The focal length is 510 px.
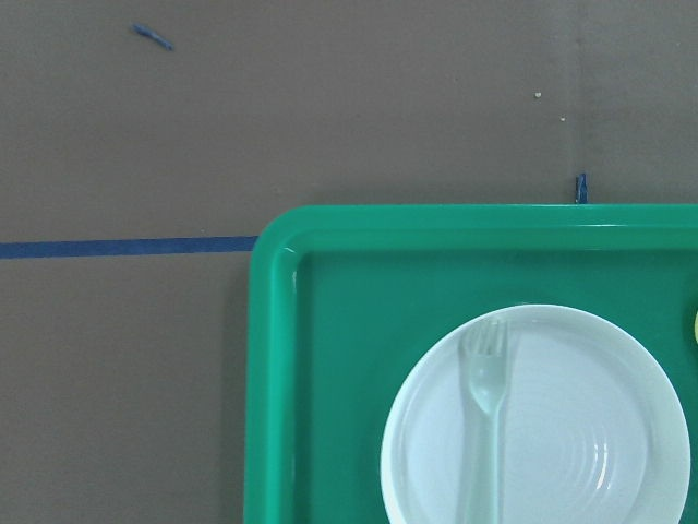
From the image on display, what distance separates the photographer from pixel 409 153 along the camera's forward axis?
32.8cm

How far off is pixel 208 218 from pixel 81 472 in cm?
17.6

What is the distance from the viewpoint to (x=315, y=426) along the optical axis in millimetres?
314

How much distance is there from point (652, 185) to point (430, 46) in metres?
0.172

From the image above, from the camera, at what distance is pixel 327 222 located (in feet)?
0.946

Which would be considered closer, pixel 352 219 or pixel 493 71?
pixel 352 219

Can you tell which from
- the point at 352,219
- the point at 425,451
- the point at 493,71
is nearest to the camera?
the point at 352,219

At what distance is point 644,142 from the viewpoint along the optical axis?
1.094ft

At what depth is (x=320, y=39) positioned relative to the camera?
32.9cm

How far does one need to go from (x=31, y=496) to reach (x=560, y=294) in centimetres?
35.5

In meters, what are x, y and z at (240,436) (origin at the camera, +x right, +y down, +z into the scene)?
(-0.068, 0.107, 0.316)

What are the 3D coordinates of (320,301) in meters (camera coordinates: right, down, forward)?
(-0.018, 0.024, 0.318)

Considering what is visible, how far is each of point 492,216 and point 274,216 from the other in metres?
0.134

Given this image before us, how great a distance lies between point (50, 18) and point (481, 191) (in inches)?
11.79

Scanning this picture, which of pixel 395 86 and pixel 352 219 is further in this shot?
pixel 395 86

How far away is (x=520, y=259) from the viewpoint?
1.065 feet

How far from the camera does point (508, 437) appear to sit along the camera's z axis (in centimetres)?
31.3

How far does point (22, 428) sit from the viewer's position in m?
0.313

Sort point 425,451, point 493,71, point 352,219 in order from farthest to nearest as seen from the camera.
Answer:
1. point 493,71
2. point 425,451
3. point 352,219

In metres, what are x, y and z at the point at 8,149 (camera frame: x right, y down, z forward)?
(-0.216, -0.073, 0.319)

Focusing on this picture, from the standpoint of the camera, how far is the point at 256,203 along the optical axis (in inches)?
12.71

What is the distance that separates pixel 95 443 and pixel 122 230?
0.134m
